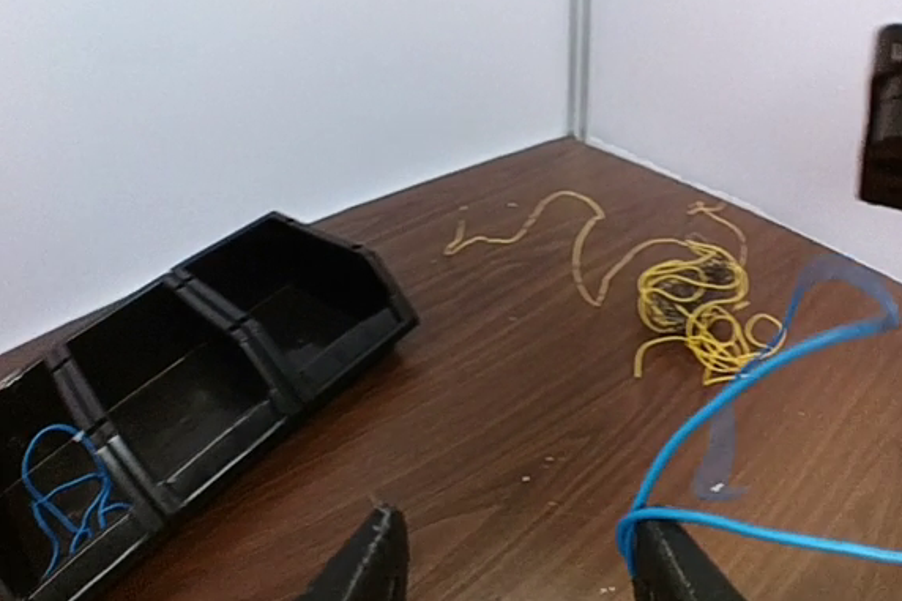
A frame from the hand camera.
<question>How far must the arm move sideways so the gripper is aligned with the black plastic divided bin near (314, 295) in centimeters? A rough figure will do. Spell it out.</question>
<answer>nineteen centimetres to the left</answer>
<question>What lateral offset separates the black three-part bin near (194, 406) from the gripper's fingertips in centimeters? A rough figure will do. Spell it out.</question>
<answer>twenty-six centimetres to the left</answer>
